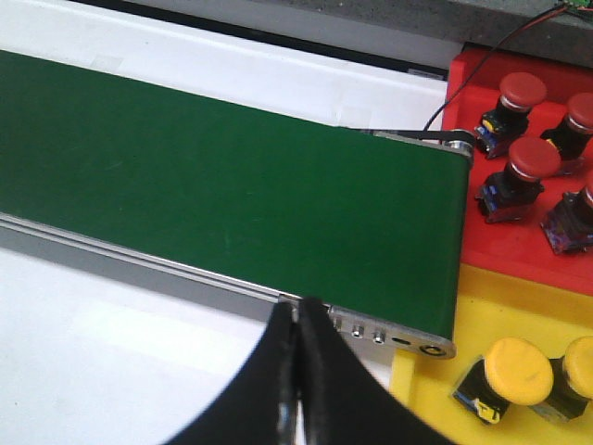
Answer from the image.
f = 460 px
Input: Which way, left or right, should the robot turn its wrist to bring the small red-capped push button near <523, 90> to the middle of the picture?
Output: right
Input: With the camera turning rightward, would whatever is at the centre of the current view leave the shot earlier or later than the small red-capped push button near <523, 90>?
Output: earlier
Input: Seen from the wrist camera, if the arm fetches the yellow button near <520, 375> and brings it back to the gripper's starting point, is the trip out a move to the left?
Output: no
